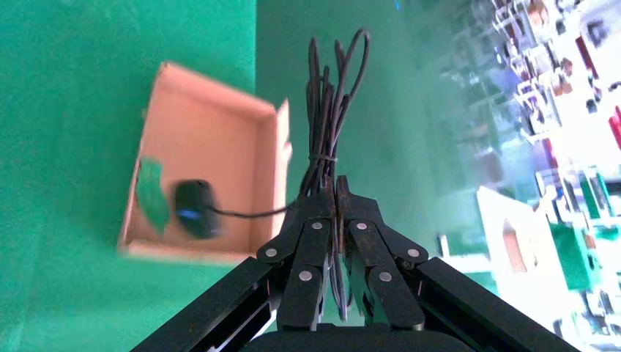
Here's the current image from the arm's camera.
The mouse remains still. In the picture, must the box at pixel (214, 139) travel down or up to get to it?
down
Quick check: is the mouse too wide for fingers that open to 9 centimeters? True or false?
False.
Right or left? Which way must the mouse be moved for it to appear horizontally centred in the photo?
right
